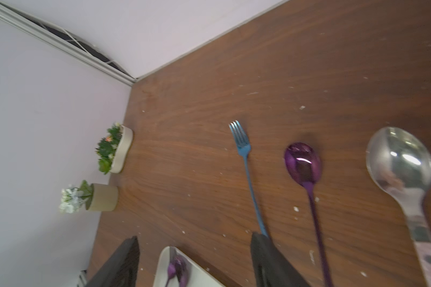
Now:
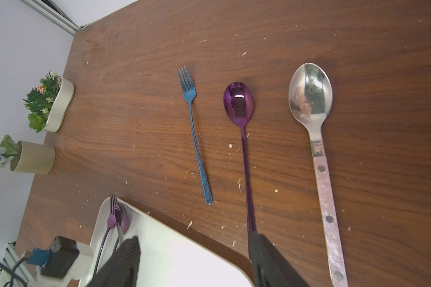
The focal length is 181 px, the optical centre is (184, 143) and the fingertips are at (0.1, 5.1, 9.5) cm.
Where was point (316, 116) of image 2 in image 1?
[412, 191]
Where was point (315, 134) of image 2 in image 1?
[413, 211]
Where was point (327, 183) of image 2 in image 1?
out of view
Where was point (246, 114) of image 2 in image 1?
[314, 179]
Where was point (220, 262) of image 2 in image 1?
out of view
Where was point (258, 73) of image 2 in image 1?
[322, 129]
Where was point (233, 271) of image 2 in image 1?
out of view
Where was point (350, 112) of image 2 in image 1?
out of view
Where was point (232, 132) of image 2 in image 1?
[296, 193]
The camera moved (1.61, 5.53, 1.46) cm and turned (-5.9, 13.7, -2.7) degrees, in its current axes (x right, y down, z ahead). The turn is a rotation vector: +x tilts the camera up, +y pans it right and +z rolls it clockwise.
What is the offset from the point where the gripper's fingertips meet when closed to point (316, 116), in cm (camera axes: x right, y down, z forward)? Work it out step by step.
Same point in image 1: (412, 191)
Lens distortion: small, but non-square pixels can throw off triangulation
Estimated depth ~ 19.1 cm
Right of the camera ~ 13.9 cm
Down from the camera ~ -2.6 cm
From the fingertips = (right, down, depth) - fingertips = (13.9, -2.6, 19.1) - (0.1, 5.1, 9.5) = (13.8, -7.7, 9.6) cm
Would closing now pinch that exact spot? no
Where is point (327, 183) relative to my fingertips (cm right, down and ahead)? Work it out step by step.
Same point in image 1: out of view, so can't triangulate
Estimated depth ~ 17.9 cm
Right of the camera ~ 14.1 cm
Down from the camera ~ 3.7 cm
From the fingertips = (right, down, depth) - fingertips = (14.1, 3.7, 17.9) - (0.1, 5.1, 9.5) = (14.0, -1.4, 8.4) cm
Would closing now pinch that exact spot? no
